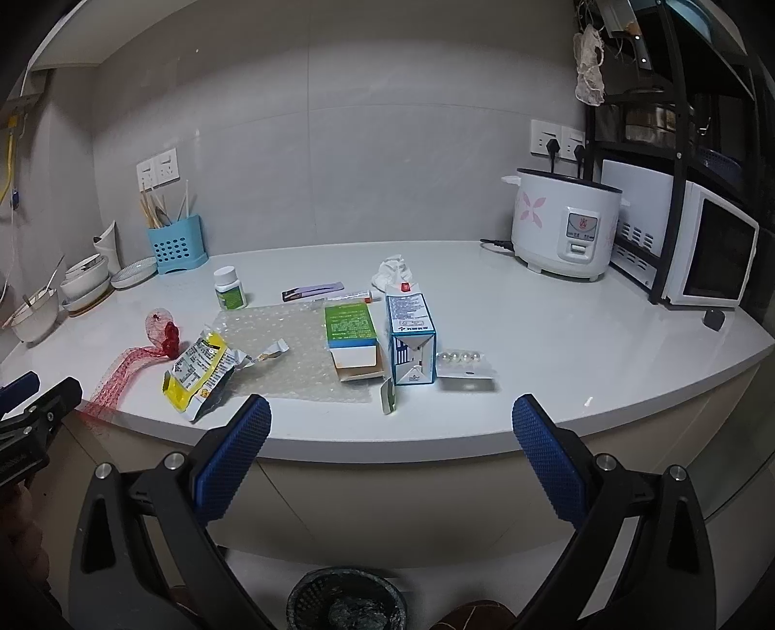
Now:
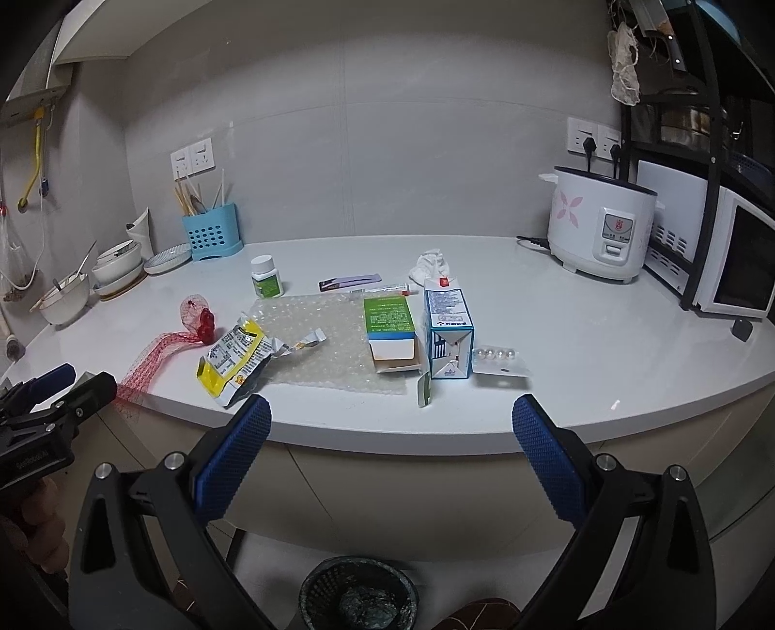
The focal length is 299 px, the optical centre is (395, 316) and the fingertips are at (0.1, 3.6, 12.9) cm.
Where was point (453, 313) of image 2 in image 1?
[415, 318]
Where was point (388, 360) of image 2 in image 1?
[351, 368]
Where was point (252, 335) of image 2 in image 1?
[215, 347]
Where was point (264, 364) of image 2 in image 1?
[227, 376]
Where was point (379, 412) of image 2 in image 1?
[344, 421]
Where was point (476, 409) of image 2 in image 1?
[444, 413]
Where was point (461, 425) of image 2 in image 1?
[429, 430]
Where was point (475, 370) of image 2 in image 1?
[440, 374]
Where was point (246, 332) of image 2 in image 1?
[209, 345]
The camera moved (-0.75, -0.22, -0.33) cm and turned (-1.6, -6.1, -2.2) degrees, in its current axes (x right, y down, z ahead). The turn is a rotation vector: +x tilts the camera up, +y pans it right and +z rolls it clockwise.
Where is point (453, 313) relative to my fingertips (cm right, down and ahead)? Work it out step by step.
Match in image 1: (415, 318)
Lens distortion: small
Without the rotation = (415, 318) rotated by (1.6, 6.1, 2.2) degrees = (447, 311)
Parallax in x = 447 - 453 = -6 px, too small to triangulate
Depth ≈ 28.8 cm
Right of the camera = (x - centre x) × depth / focal length = (453 - 395) × 28.8 / 299 = 5.6 cm
Down from the camera = (y - centre y) × depth / focal length = (313 - 316) × 28.8 / 299 = -0.3 cm
Offset = (right, down, depth) - fingertips = (5.6, -0.3, 28.8) - (0.1, 3.6, 12.9) = (5.5, -3.9, 15.9) cm
Would closing now pinch that exact spot? no
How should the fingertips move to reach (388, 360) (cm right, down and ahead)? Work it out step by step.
Match in image 1: (351, 368)
Lens distortion: small
Without the rotation = (351, 368) rotated by (1.6, 6.1, 2.2) degrees = (381, 358)
Parallax in x = 381 - 388 = -7 px, too small to triangulate
Depth ≈ 27.7 cm
Right of the camera = (x - centre x) × depth / focal length = (388 - 395) × 27.7 / 299 = -0.6 cm
Down from the camera = (y - centre y) × depth / focal length = (360 - 316) × 27.7 / 299 = 4.1 cm
Offset = (right, down, depth) - fingertips = (-0.6, 4.1, 27.7) - (0.1, 3.6, 12.9) = (-0.7, 0.5, 14.8) cm
Would closing now pinch that exact spot? no
